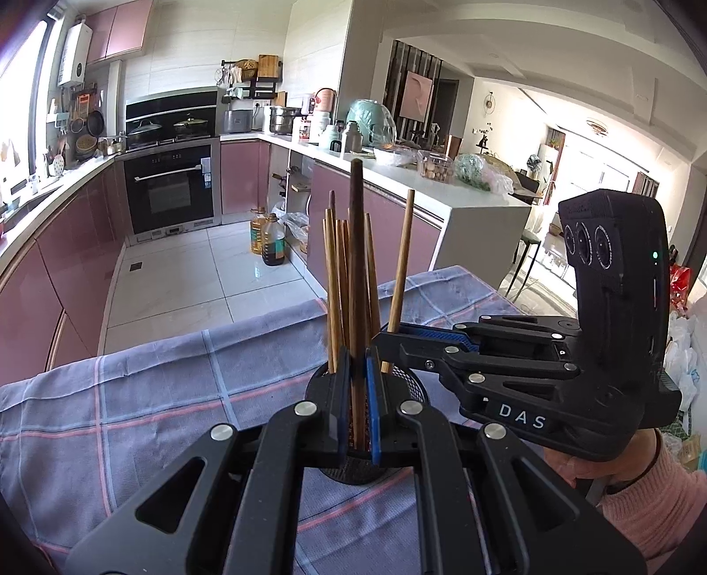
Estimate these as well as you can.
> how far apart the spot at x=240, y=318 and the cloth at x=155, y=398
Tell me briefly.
Taking depth into account, the spot at x=240, y=318 and the cloth at x=155, y=398 are 116.9 centimeters apart.
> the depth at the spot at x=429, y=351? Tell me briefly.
In camera coordinates, the spot at x=429, y=351 has a depth of 14.5 centimeters.
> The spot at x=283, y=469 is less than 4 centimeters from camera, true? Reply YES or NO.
NO
